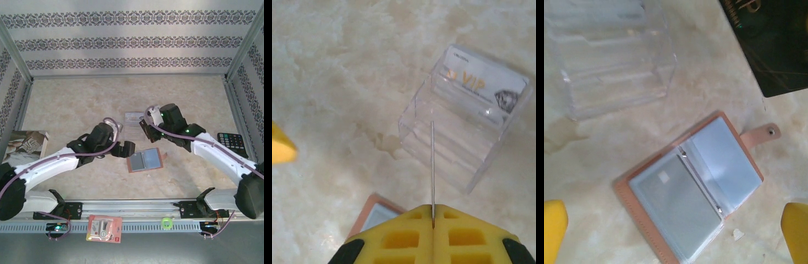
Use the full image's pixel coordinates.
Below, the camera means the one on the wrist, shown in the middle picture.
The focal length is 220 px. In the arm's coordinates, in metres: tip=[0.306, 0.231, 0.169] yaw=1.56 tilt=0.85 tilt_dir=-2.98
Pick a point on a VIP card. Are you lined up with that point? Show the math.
VIP card: pixel (485, 85)
Where the gripper would land if lowered straight down: (458, 218)
Offset right in the image ~ 0.040 m
Offset up in the image ~ 0.126 m
Image right, in the arm's axes = (cos(yaw), sin(yaw)) = (cos(1.56), sin(1.56)) = (0.011, 1.000)
Image up, in the arm's axes = (-sin(yaw), cos(yaw)) = (-1.000, 0.011)
Move = offset right * image right + offset up * image up = 0.040 * (0.011, 1.000) + 0.126 * (-1.000, 0.011) = (-0.126, 0.041) m
Target = tip + move = (0.306, 0.231) + (-0.126, 0.041) = (0.180, 0.272) m
Length of the move = sqrt((-0.126)**2 + 0.041**2) = 0.133 m
Lined up (within 0.02 m)? 0.133 >= 0.02, so no
